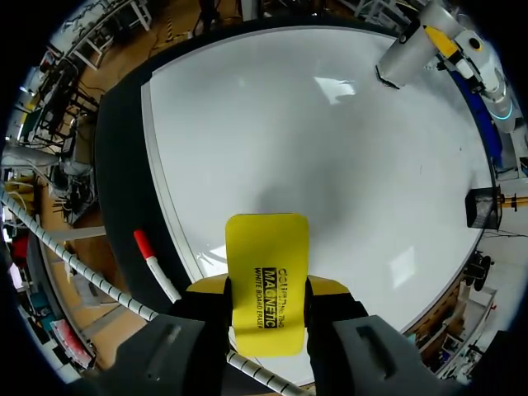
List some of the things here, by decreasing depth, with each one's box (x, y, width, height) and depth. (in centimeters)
1. white board: [143, 26, 348, 305]; 18.1 cm
2. red and white marker: [134, 229, 48, 74]; 16.9 cm

